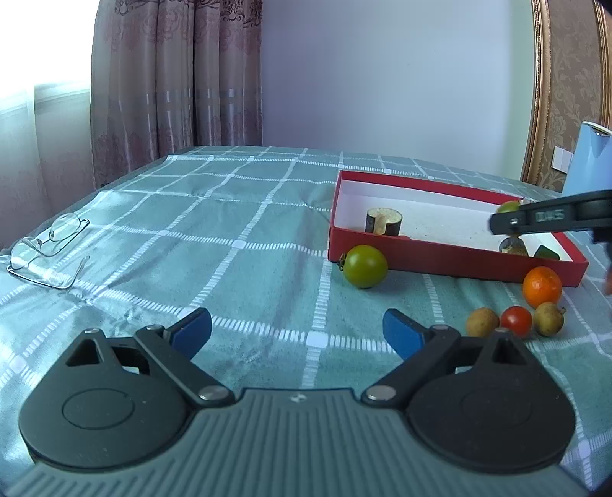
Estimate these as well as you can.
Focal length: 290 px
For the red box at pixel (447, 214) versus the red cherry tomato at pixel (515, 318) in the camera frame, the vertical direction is up.
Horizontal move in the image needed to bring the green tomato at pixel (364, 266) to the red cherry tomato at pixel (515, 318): right.
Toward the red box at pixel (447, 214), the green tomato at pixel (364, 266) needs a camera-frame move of 6.1 in to the right, 2.2 in up and 5.7 in forward.
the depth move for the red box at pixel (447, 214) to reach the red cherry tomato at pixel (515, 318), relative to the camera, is closer
